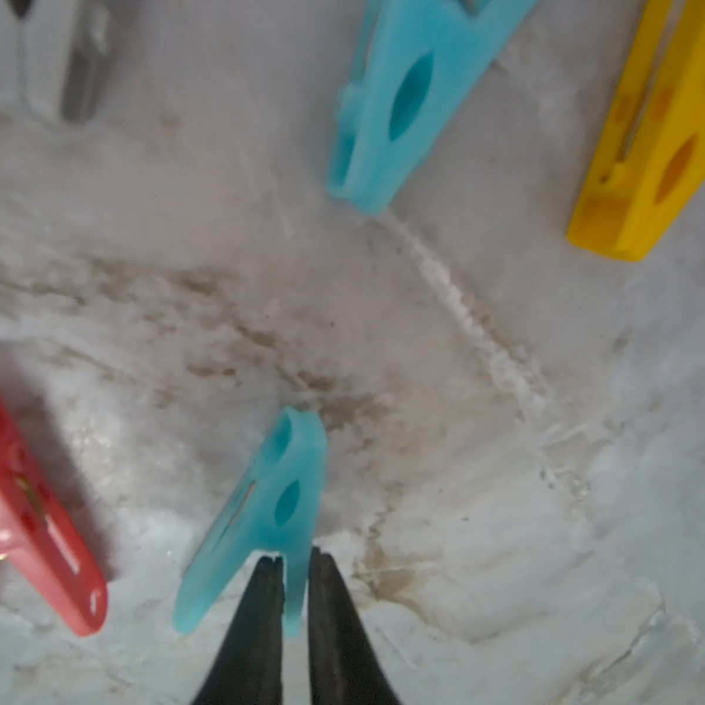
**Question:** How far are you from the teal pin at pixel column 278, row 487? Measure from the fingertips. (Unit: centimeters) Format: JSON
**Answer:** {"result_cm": 2.8}

